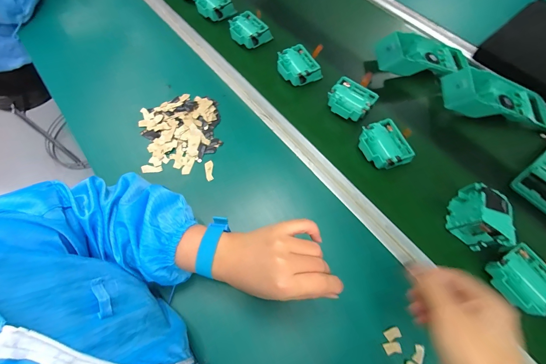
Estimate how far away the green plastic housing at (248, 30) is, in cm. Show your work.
Edge pixels: (240, 13), (257, 47)
True size: about 8.4 cm
Size in pixels = sqrt((257 - 240)^2 + (47 - 13)^2) = 38 px
Focal length: about 270 px
Depth = focal length * true size / size in pixels = 270 * 8.4 / 38 = 59.7 cm
